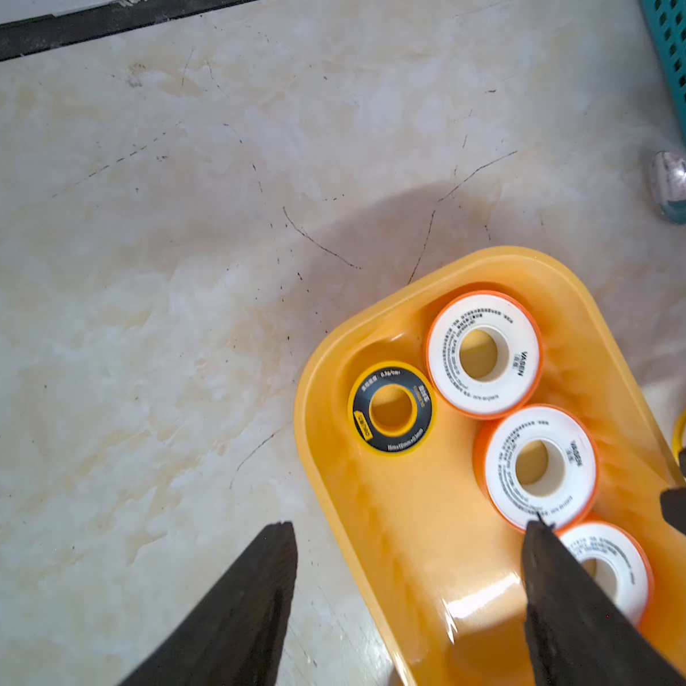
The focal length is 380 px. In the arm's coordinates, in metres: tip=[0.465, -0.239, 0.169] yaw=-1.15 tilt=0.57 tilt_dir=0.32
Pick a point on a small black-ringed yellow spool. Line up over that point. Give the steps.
Small black-ringed yellow spool: pixel (393, 394)
Spot straight below the gripper: (384, 448)
Gap right in the picture ≈ 0.005 m
Gap up in the picture ≈ 0.029 m
Picture right, in the arm's axes = (cos(yaw), sin(yaw)) = (cos(-1.15), sin(-1.15)) = (0.408, -0.913)
Picture up, in the arm's axes = (-sin(yaw), cos(yaw)) = (0.913, 0.408)
Move = gap right × picture right + gap up × picture up = 0.005 × (0.408, -0.913) + 0.029 × (0.913, 0.408) = (0.029, 0.007) m
Goal = tip + move = (0.465, -0.239) + (0.029, 0.007) = (0.494, -0.232) m
Distance to move = √(0.029² + 0.007²) = 0.030 m
Lined up to begin with (within 0.02 m)? 0.030 ≥ 0.02, so no
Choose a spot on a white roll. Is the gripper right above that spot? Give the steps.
White roll: pixel (488, 312)
Spot straight below the gripper: (384, 448)
Gap right in the picture ≈ 0.062 m
Gap up in the picture ≈ 0.075 m
Picture right, in the arm's axes = (cos(yaw), sin(yaw)) = (cos(-1.15), sin(-1.15)) = (0.408, -0.913)
Picture up, in the arm's axes = (-sin(yaw), cos(yaw)) = (0.913, 0.408)
Move = gap right × picture right + gap up × picture up = 0.062 × (0.408, -0.913) + 0.075 × (0.913, 0.408) = (0.094, -0.026) m
Goal = tip + move = (0.465, -0.239) + (0.094, -0.026) = (0.559, -0.265) m
Distance to move = √(0.094² + (-0.026)²) = 0.098 m
Lined up (within 0.02 m)? 0.098 ≥ 0.02, so no
